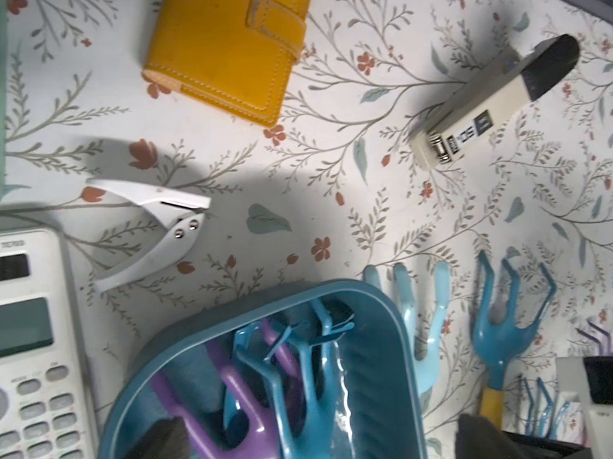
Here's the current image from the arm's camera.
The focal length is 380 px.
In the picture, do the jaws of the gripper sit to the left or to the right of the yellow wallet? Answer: right
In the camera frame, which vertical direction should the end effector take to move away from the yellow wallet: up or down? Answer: down
